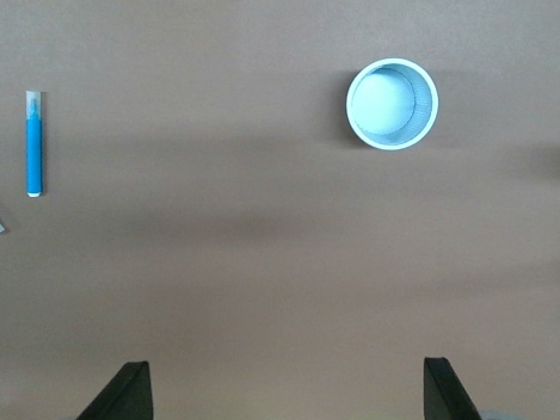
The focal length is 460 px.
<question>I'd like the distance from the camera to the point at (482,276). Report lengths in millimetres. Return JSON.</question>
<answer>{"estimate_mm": 583}</answer>
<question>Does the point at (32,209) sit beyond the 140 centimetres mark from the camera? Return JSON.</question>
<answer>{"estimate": false}</answer>
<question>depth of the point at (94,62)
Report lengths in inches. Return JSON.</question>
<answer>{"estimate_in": 22.1}</answer>
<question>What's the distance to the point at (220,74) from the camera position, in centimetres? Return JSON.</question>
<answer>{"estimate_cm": 54.9}</answer>
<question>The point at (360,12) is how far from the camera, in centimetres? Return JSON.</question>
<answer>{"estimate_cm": 51.2}</answer>
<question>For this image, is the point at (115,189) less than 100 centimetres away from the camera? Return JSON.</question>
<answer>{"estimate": true}</answer>
